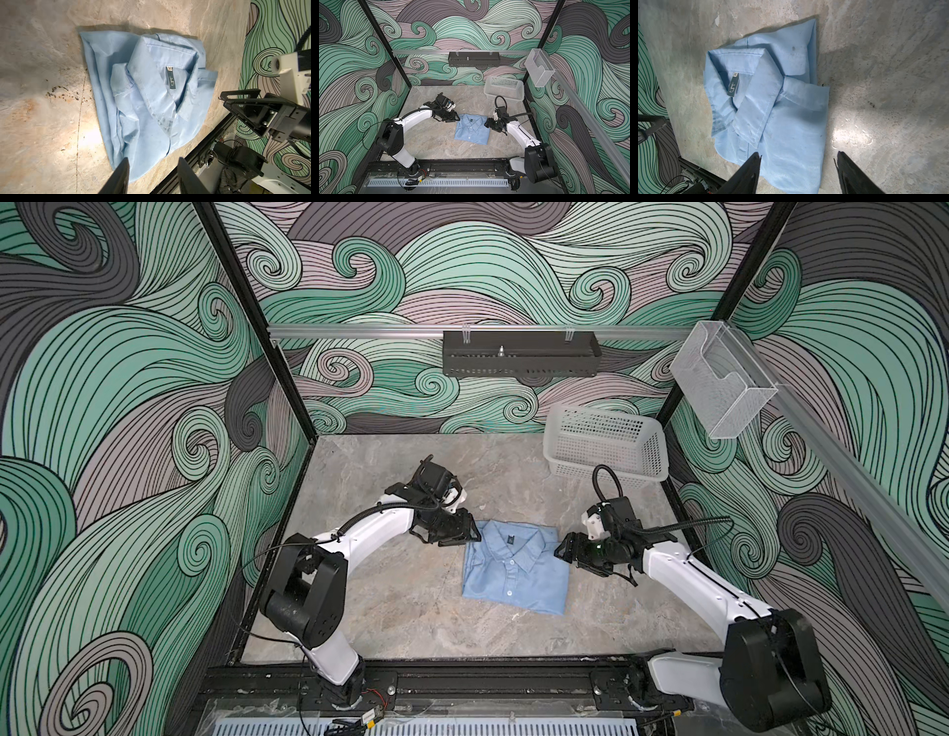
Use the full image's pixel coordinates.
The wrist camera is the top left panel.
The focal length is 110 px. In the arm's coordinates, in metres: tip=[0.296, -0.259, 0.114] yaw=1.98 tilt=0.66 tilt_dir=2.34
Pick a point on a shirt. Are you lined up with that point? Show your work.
Shirt: pixel (151, 100)
Where the gripper would land if lowered straight down: (118, 123)
Gap right in the picture ≈ 0.045 m
Gap up in the picture ≈ 0.029 m
Picture right, in the arm's axes = (cos(yaw), sin(yaw)) = (cos(1.98), sin(1.98)) = (-0.398, 0.917)
Picture up, in the arm's axes = (-sin(yaw), cos(yaw)) = (-0.917, -0.398)
Move = gap right × picture right + gap up × picture up = 0.045 × (-0.398, 0.917) + 0.029 × (-0.917, -0.398) = (-0.045, 0.030) m
New position = tip + move = (0.296, -0.259) + (-0.045, 0.030) = (0.251, -0.229) m
Length of the move = √((-0.045)² + 0.030²) = 0.054 m
Lined up (within 0.02 m)? 0.054 ≥ 0.02, so no
